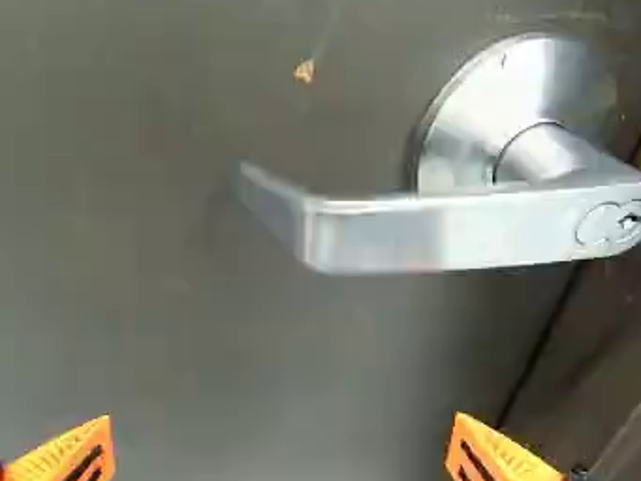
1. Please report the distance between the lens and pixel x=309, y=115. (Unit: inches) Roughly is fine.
6 inches
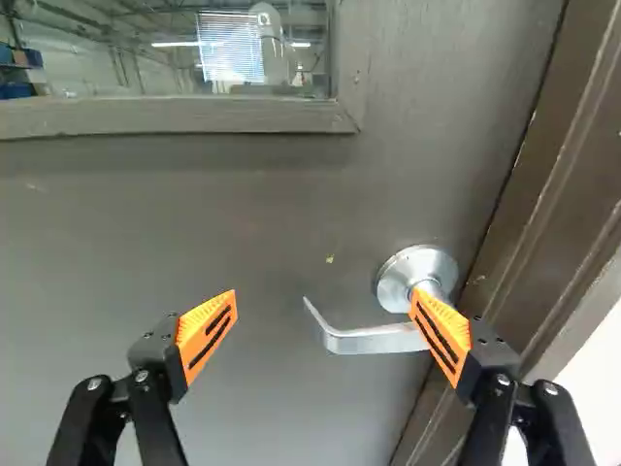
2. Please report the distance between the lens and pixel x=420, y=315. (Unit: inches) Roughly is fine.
7 inches
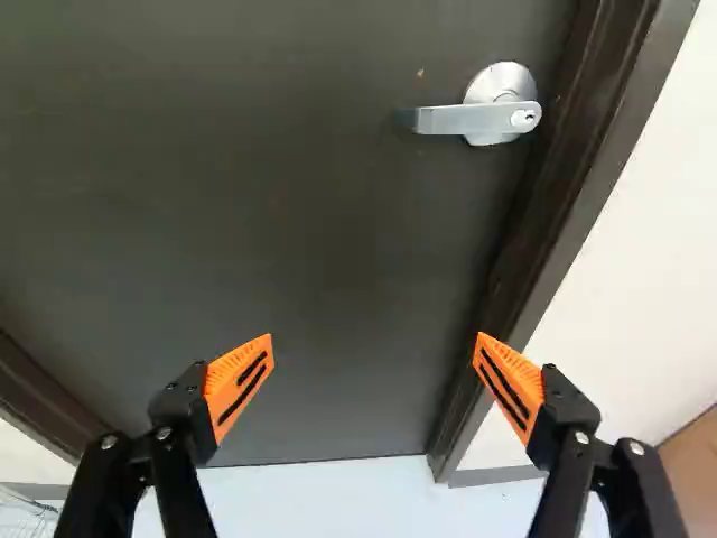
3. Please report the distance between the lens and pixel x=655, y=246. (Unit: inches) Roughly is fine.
14 inches
